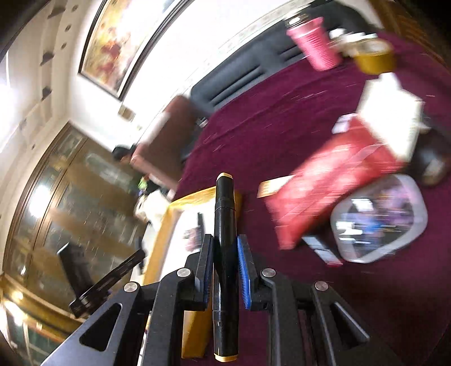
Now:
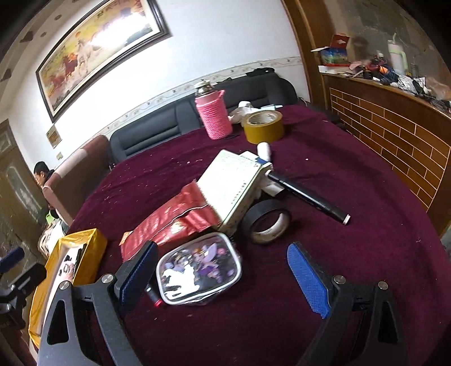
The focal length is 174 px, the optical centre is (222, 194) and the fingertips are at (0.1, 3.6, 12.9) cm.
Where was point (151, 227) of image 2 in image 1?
[321, 172]
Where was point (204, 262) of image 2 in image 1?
[386, 208]
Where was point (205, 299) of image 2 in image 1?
[394, 250]
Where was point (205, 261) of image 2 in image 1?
[386, 207]
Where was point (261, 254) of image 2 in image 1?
[430, 198]
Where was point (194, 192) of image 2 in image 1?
[365, 126]
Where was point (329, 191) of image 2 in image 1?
out of view
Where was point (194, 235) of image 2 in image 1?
[373, 178]
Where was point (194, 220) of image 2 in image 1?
[375, 160]
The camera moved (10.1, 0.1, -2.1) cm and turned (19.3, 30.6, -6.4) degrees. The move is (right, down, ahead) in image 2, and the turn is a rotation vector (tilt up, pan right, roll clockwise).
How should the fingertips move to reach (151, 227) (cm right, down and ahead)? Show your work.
In image 1: (321, 172)
Lens distortion: too large to triangulate
Depth: about 22.1 cm
Right of the camera: about -9.8 cm
Down from the camera: about 4.6 cm
Offset = (right, down, depth) - fingertips = (-9.8, 4.6, 22.1) - (0.1, 3.6, 12.9) = (-9.9, 1.0, 9.2) cm
Between the fingers? no
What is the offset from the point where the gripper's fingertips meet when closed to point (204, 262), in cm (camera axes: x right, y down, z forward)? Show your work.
In image 1: (386, 208)
Lens distortion: too large to triangulate
Depth: about 18.3 cm
Right of the camera: about -2.1 cm
Down from the camera: about 7.6 cm
Offset = (right, down, depth) - fingertips = (-2.1, 7.6, 18.3) - (0.1, 3.6, 12.9) = (-2.2, 4.0, 5.4) cm
Between the fingers? no
